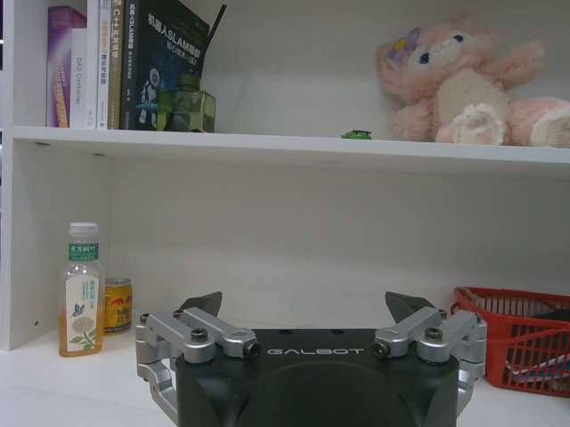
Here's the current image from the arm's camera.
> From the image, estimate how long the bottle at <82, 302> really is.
around 20.4 cm
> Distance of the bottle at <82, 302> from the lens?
around 53.0 cm
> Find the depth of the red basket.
around 49.8 cm
